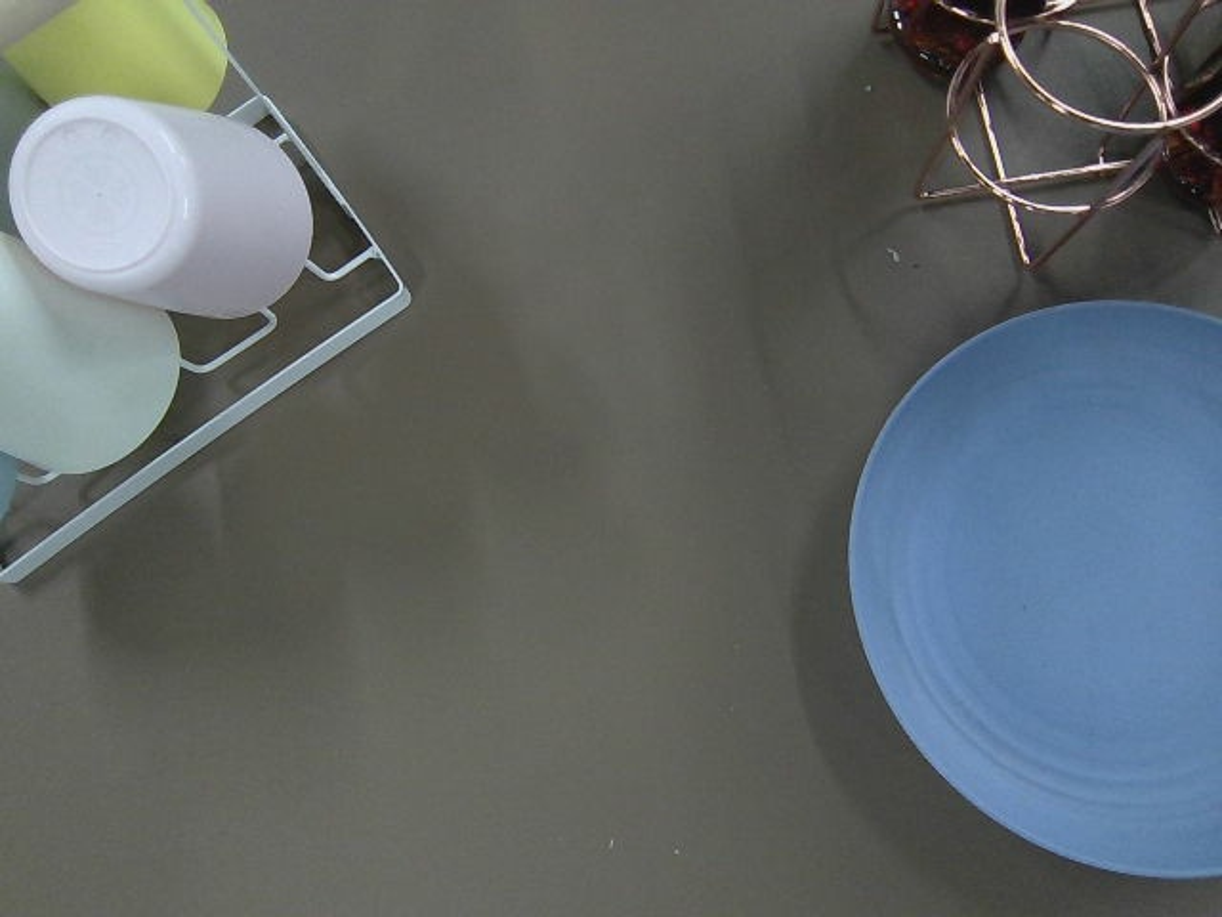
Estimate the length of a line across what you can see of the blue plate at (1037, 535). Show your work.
True size ≈ 21.2 cm
Opposite edges: (1035, 314), (1035, 841)
Size in pixels = 841 − 314 = 527 px
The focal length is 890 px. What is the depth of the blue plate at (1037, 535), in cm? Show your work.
Depth = focal length × true size ÷ size in pixels = 890 × 21.2 ÷ 527 = 35.8 cm
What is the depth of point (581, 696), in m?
0.380
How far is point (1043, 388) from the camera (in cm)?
39.2
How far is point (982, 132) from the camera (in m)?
0.421
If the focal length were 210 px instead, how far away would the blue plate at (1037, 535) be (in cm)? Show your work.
Depth = focal length × true size ÷ size in pixels = 210 × 21.2 ÷ 527 = 8.4 cm
